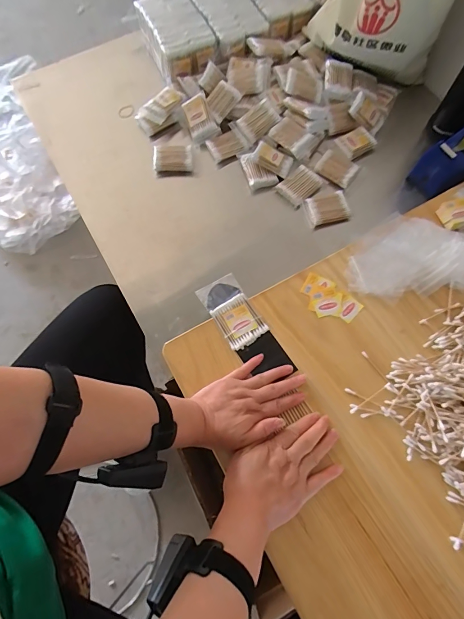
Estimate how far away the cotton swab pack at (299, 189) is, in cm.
68.6
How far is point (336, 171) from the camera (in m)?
0.686
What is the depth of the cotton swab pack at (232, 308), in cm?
54.8
